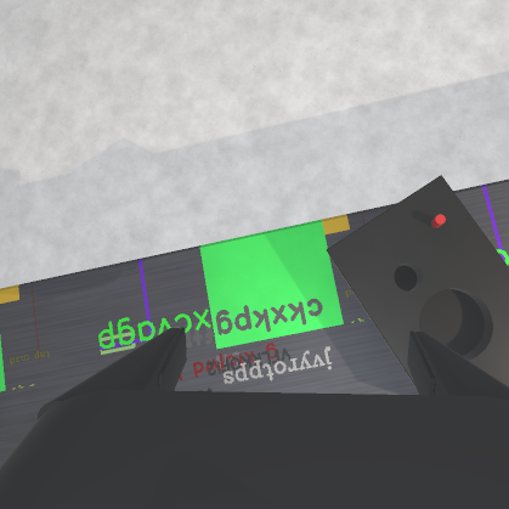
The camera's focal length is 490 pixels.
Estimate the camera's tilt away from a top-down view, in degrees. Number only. 12
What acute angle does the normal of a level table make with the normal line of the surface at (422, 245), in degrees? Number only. 0
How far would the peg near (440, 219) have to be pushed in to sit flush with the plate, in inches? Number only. 0.6
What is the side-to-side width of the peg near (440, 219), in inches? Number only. 0.2
